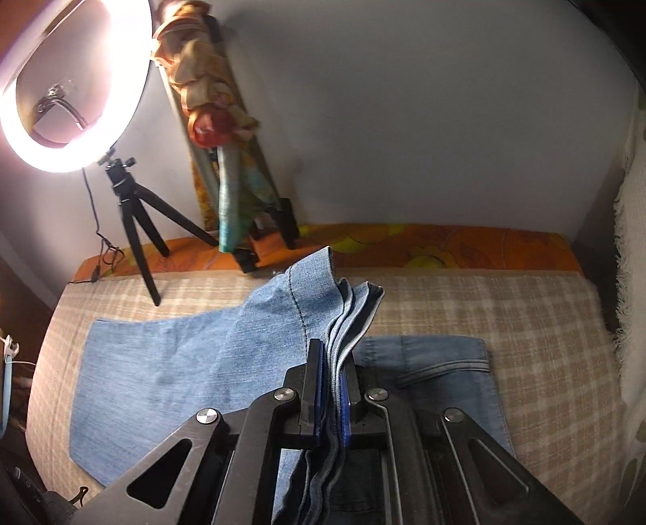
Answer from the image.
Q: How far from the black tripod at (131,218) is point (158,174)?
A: About 8.4 cm.
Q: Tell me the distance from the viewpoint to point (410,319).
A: About 24.1 cm.
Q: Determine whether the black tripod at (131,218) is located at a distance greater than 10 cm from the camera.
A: Yes.
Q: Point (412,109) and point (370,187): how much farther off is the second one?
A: About 9.2 cm.
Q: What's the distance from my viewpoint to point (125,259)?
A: About 39.9 cm.
